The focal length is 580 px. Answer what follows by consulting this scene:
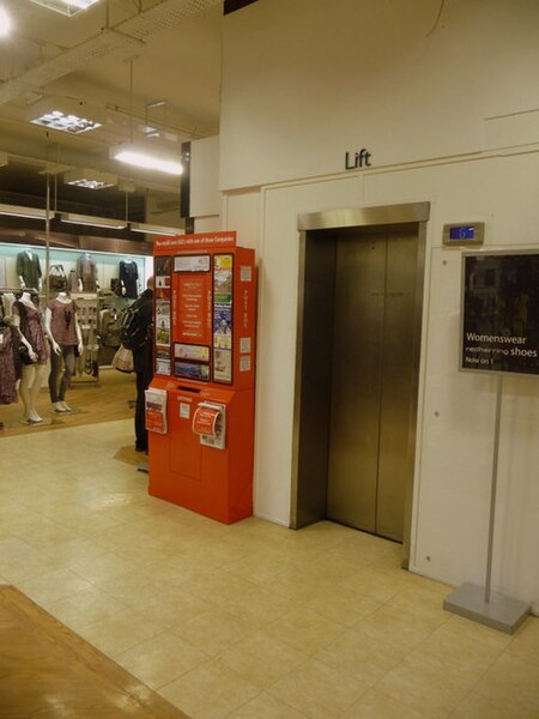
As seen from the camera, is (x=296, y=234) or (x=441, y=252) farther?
(x=296, y=234)

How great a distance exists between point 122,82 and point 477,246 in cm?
492

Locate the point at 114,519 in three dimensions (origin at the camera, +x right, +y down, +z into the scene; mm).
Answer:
(-1147, 1182, 4254)

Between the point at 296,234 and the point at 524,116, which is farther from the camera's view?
the point at 296,234

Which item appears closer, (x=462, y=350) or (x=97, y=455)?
(x=462, y=350)

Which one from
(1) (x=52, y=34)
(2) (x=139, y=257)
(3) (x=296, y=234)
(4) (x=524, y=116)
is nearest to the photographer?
(4) (x=524, y=116)

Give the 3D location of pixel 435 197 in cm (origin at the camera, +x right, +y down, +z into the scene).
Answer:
(95, -93, 329)

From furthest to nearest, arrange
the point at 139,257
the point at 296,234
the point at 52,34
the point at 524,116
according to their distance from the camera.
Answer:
1. the point at 139,257
2. the point at 52,34
3. the point at 296,234
4. the point at 524,116

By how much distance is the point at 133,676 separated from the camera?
98.2 inches

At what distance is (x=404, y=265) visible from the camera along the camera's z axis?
3.87 m

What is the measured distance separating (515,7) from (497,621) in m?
3.11

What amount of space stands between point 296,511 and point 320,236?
1.95 metres

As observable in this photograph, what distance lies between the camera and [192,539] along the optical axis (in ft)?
12.8

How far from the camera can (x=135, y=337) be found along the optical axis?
18.5 feet

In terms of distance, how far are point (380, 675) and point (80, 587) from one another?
1.71m

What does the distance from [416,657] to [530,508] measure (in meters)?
0.98

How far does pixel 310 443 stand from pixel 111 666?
206 centimetres

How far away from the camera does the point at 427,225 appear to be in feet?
10.9

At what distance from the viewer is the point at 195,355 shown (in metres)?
4.31

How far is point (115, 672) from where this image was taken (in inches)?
99.0

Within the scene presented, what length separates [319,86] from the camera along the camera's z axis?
376cm

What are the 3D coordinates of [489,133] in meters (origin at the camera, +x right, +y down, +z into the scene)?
(1.17, -1.20, 3.06)

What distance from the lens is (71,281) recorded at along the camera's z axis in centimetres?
1120
